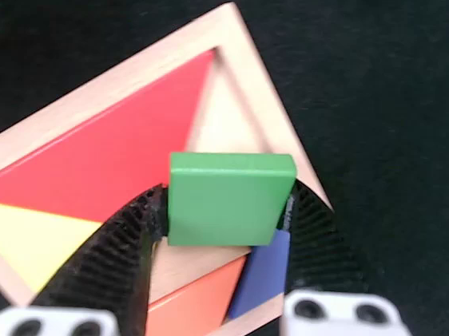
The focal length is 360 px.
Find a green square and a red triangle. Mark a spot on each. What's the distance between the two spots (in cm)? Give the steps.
Green square: at (227, 199), depth ≈ 11.9 cm
Red triangle: at (90, 171), depth ≈ 13.2 cm
Difference in the image plane ≈ 5.0 cm
Depth difference = 13.2 − 11.9 = 1.3 cm
Straight-line distance = √(difference in the image plane² + depth difference²) = √(5.0² + 1.3²) = 5.2 cm
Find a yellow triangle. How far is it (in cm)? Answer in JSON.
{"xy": [35, 241], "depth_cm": 13.6}
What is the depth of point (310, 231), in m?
0.10
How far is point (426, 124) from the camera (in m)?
0.15
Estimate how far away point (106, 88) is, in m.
0.13
